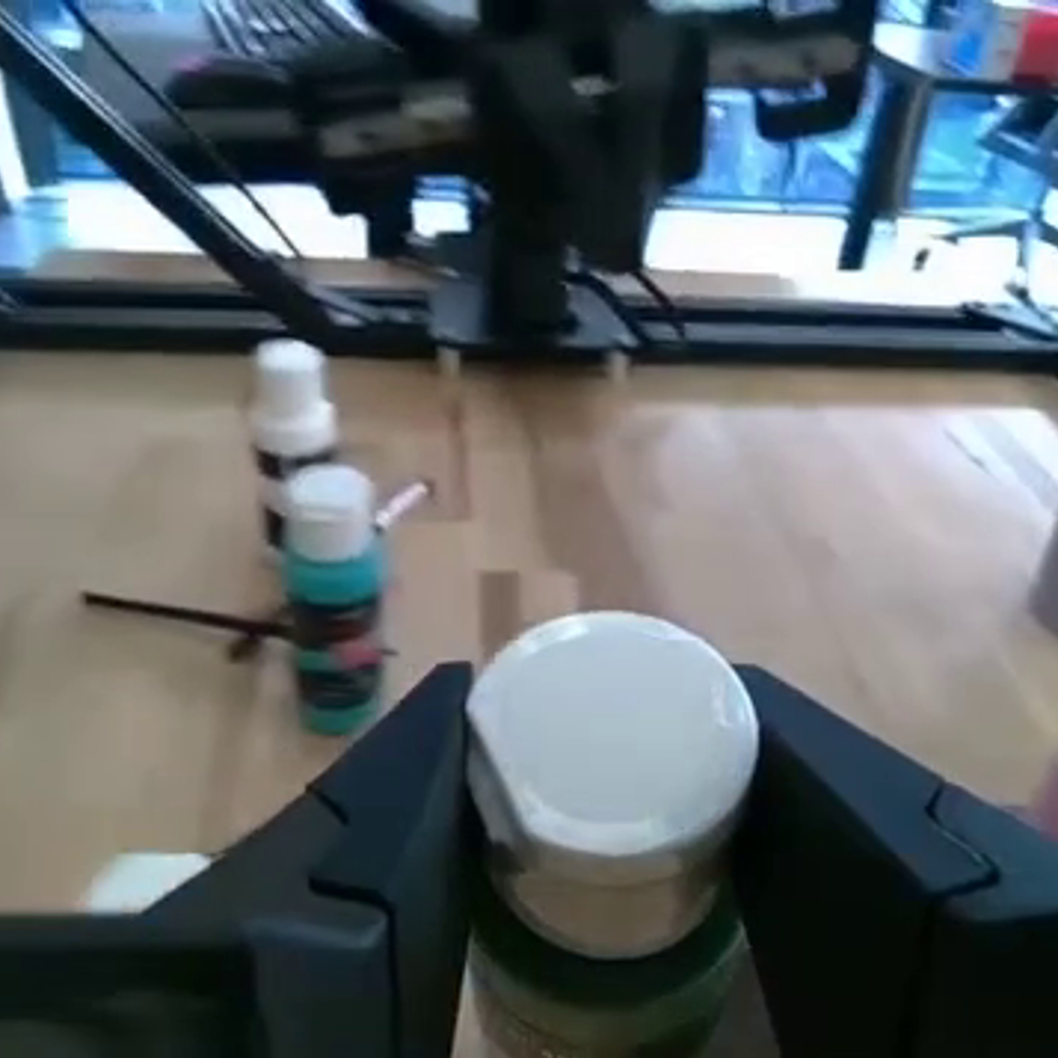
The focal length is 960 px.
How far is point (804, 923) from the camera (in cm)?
7.6
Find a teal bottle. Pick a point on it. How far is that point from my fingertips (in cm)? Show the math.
Where the fingertips would meet: pixel (607, 695), depth ≈ 10.9 cm
Teal bottle: pixel (333, 543), depth ≈ 31.2 cm
Ahead = object depth - fingertip depth = 31.2 - 10.9 = 20.3 cm
Right of the fingertips ≈ -6.9 cm
Down from the fingertips ≈ -1.5 cm
Straight-line distance = √(ahead² + right² + down²) = √(20.3² + (-6.9)² + (-1.5)²) = 21.5 cm
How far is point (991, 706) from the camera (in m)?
0.390
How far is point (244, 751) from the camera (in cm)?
34.7
